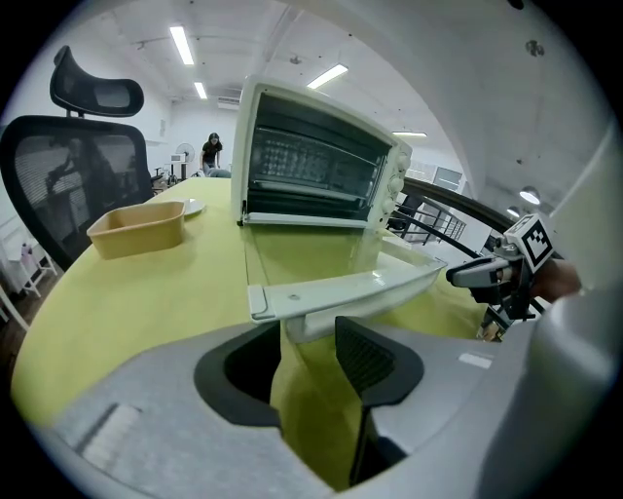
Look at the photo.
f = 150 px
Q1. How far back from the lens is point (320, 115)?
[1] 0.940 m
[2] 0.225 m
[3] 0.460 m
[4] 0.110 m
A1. 2

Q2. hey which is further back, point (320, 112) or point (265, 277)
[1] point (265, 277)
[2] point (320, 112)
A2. 2

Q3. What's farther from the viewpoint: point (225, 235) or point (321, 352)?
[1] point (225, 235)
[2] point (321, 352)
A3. 1

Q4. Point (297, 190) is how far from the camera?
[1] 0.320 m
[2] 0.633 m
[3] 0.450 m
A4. 1

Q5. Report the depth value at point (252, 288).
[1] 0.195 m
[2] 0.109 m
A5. 2

